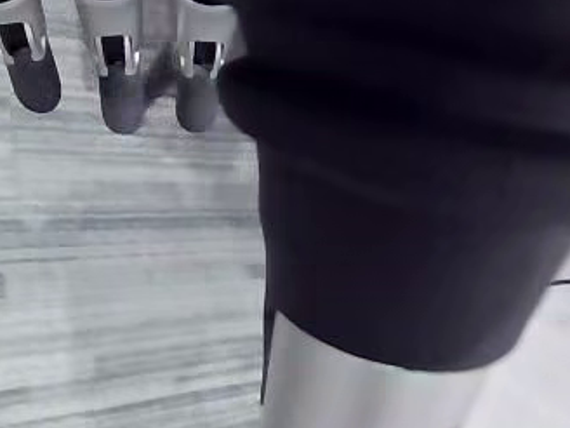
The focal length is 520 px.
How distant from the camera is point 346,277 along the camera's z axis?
0.06 m

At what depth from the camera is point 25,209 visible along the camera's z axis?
53.4cm

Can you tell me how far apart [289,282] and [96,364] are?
1.826 feet

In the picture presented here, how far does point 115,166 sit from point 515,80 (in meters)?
0.59

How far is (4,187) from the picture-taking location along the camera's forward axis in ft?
1.72

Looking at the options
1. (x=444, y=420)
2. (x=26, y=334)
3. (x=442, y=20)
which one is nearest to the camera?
(x=442, y=20)

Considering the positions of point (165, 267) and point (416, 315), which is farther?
point (165, 267)

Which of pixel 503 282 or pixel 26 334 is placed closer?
pixel 503 282

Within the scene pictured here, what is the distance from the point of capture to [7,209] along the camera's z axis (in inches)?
20.63

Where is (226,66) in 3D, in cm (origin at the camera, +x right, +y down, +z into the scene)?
(-0.8, -1.9, 6.7)

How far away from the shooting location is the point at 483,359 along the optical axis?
68 millimetres

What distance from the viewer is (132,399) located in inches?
22.75

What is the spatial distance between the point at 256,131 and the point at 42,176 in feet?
1.82

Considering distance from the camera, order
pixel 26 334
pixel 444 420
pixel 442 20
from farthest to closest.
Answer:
1. pixel 26 334
2. pixel 444 420
3. pixel 442 20

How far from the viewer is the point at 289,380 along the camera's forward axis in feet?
0.23

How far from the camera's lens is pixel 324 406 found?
0.07 metres

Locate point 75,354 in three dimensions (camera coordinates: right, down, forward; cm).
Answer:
(-22.7, 15.1, 54.8)

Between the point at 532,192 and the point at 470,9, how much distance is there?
1.8 centimetres

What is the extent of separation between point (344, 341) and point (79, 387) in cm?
56.0

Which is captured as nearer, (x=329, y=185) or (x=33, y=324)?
(x=329, y=185)

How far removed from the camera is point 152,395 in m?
0.59

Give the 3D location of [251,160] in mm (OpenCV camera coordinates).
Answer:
(-48, -72, 700)
